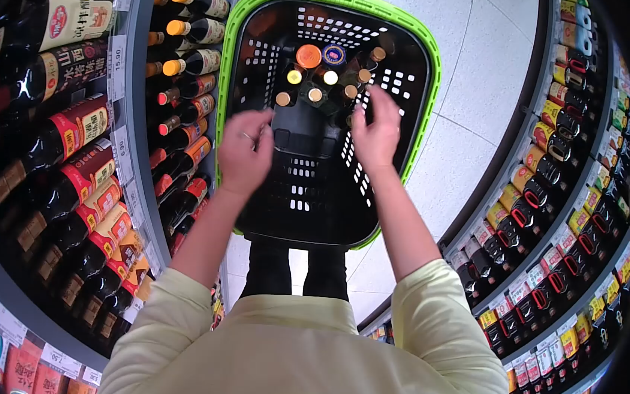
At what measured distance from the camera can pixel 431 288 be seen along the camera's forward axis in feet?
0.858

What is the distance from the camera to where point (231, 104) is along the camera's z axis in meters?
0.335

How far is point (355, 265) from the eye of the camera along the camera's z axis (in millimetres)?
1330

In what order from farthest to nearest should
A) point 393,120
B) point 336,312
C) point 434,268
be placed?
point 336,312 → point 393,120 → point 434,268

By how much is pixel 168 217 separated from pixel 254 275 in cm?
31.1

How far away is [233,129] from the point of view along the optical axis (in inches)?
11.62

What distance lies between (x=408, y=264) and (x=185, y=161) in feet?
1.880

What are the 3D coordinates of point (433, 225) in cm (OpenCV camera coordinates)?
(66.8, 15.8, 116.7)

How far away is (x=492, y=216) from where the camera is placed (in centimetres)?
88.7

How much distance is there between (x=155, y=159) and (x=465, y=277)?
139.9 centimetres

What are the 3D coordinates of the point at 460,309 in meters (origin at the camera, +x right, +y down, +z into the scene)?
(0.187, 0.142, 0.224)

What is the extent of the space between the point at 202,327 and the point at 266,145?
0.280 m

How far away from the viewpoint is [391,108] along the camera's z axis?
1.100ft

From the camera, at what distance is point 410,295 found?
28.5 centimetres

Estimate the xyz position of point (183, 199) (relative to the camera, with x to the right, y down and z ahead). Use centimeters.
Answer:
(-40.3, 0.9, 62.3)

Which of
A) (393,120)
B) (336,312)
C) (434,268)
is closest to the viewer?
(434,268)

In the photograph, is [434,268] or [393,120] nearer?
[434,268]

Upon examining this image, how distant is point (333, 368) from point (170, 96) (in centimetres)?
53.4

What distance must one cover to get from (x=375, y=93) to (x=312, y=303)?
0.430 meters

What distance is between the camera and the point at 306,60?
540mm

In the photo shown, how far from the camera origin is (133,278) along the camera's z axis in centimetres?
35.7
